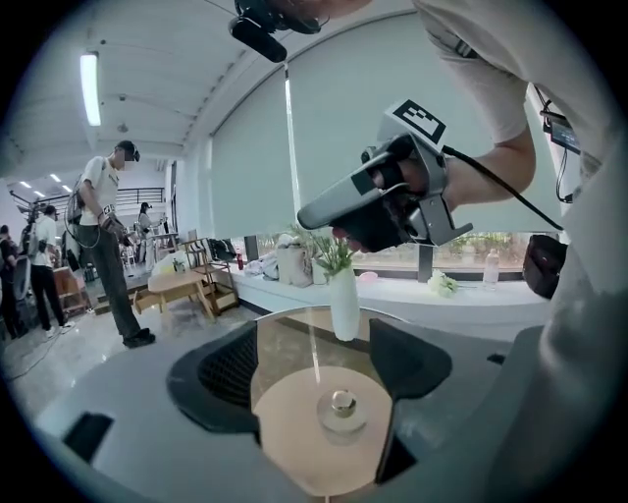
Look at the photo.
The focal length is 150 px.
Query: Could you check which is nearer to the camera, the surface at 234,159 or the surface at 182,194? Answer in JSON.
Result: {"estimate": "surface at 234,159"}
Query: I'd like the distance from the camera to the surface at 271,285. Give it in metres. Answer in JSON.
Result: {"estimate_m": 1.10}
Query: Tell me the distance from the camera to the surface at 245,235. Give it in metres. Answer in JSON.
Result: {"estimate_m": 1.55}
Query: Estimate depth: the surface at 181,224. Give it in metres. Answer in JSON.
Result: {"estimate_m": 2.73}
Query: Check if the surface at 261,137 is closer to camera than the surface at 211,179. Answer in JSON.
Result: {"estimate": true}
